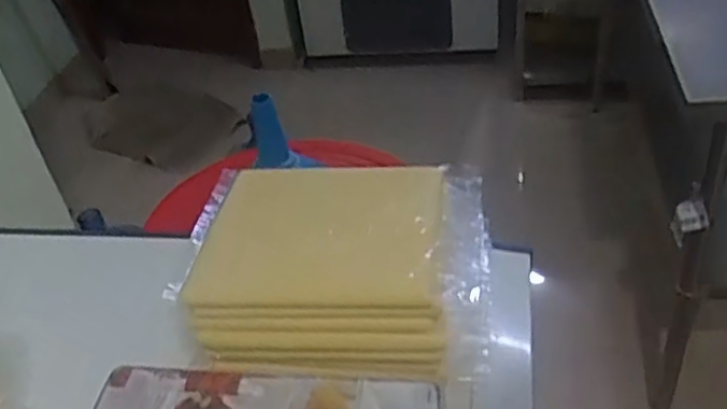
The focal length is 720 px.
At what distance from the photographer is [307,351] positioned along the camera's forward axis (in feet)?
2.242

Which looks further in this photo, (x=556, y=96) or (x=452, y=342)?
(x=556, y=96)

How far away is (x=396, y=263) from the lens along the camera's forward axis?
2.343 ft

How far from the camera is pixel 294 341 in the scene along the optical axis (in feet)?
2.227

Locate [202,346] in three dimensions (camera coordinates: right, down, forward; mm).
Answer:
(-155, 136, 697)

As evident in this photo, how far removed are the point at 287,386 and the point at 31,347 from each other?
34.3 centimetres

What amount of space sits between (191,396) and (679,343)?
145.4 cm

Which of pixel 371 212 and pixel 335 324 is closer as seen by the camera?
pixel 335 324

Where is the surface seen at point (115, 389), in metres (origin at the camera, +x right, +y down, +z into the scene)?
(-0.216, 0.160, 0.631)

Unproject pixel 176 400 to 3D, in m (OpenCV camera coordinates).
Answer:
(-0.160, 0.168, 0.620)

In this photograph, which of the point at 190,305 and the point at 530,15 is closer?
the point at 190,305

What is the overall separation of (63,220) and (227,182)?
0.630m

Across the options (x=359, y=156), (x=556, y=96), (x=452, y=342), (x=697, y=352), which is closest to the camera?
(x=452, y=342)

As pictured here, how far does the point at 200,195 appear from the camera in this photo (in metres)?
1.440

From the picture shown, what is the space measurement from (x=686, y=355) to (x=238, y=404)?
1446 mm

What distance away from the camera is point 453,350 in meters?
0.658

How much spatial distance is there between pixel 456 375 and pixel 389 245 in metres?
0.145

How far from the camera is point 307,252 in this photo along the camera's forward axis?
68.1 cm

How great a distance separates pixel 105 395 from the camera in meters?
0.626

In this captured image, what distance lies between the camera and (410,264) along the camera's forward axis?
71.2 cm

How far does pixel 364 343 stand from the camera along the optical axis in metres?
0.668

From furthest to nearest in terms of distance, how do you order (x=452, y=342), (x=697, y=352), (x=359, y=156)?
(x=697, y=352) → (x=359, y=156) → (x=452, y=342)

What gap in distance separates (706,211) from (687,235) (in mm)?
51
